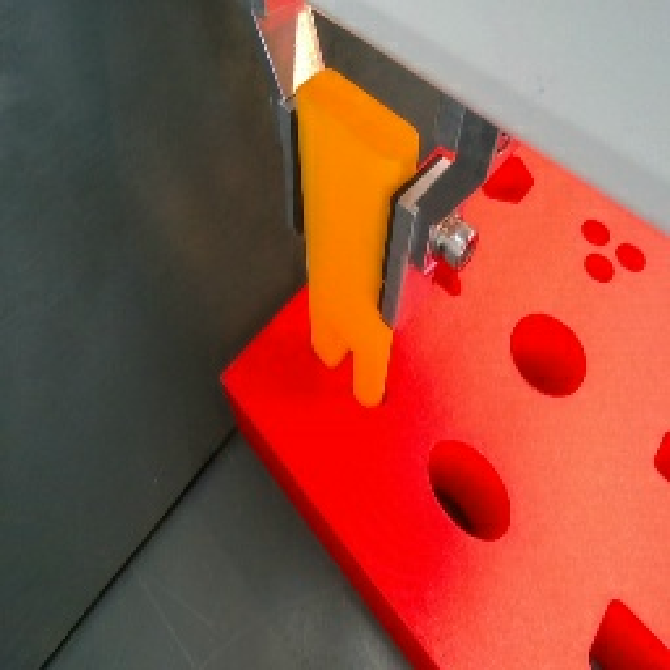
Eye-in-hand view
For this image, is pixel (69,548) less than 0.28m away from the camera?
yes

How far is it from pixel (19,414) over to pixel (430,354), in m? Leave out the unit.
0.186

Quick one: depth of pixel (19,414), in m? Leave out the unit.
0.176

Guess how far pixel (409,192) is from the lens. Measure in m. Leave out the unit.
0.103

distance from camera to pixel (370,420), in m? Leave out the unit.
0.186

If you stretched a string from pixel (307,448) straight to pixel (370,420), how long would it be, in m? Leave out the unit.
0.030

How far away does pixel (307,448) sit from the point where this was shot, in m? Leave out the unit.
0.181

